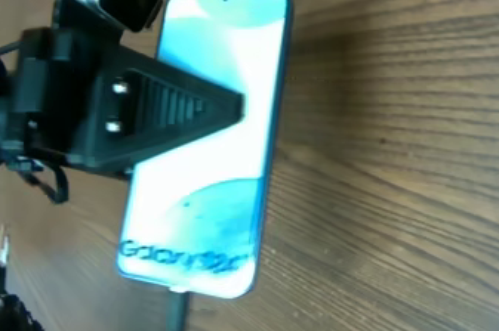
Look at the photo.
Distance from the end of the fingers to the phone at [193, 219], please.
14.9 centimetres
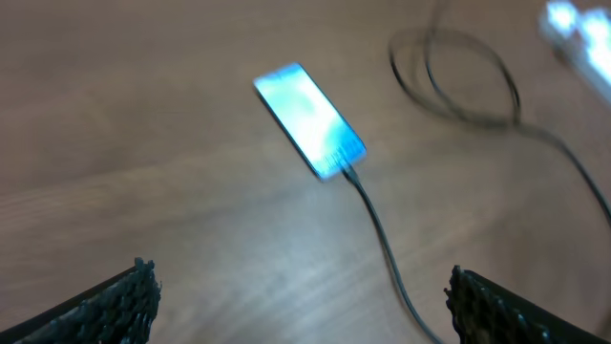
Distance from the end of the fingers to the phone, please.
31.0 centimetres
